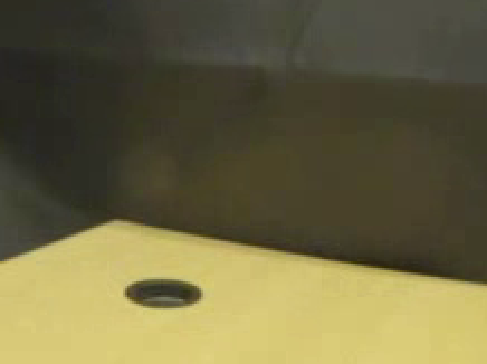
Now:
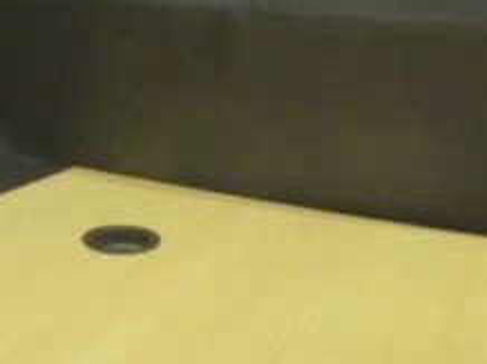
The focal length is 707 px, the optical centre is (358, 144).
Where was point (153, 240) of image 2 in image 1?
[193, 293]
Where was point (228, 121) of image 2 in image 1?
[267, 175]
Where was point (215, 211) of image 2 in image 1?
[255, 265]
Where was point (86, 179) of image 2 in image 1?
[126, 233]
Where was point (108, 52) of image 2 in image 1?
[148, 106]
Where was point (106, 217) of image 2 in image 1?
[146, 271]
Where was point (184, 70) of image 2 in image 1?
[223, 124]
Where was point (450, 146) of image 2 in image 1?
[485, 200]
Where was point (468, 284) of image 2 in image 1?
out of view
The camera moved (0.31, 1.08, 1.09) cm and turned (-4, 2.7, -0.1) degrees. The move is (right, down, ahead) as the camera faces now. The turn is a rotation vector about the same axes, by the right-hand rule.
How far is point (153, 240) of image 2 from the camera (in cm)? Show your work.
In image 1: (193, 293)
Lens distortion: too large to triangulate
Estimated depth ≈ 53.0 cm
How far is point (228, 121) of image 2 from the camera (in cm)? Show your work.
In image 1: (267, 175)
Lens distortion: small
Corrected for the turn = (267, 175) rotated by (4, -2.7, 0.1) degrees = (233, 125)
Shift in x = 233 − 228 = 5 px, too small to triangulate
Estimated depth ≈ 62.9 cm
